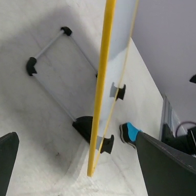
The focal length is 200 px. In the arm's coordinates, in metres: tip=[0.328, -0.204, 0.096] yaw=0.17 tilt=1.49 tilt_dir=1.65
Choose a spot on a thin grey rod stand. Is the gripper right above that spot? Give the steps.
Thin grey rod stand: pixel (31, 66)
Where the gripper would land: (13, 162)
Gap right in the picture ≈ -0.005 m, ignoring height (the point only appears right of the landing spot because of the viewpoint)
Gap up in the picture ≈ 0.120 m
Picture right, in the arm's axes = (cos(yaw), sin(yaw)) = (cos(0.17), sin(0.17)) = (0.986, 0.169)
Picture up, in the arm's axes = (-sin(yaw), cos(yaw)) = (-0.169, 0.986)
Move = gap right × picture right + gap up × picture up = -0.005 × (0.986, 0.169) + 0.120 × (-0.169, 0.986) = (-0.025, 0.117) m
New position = tip + move = (0.328, -0.204) + (-0.025, 0.117) = (0.303, -0.087) m
Distance to move = √((-0.025)² + 0.117²) = 0.120 m
Lined up (within 0.02 m)? 0.120 ≥ 0.02, so no
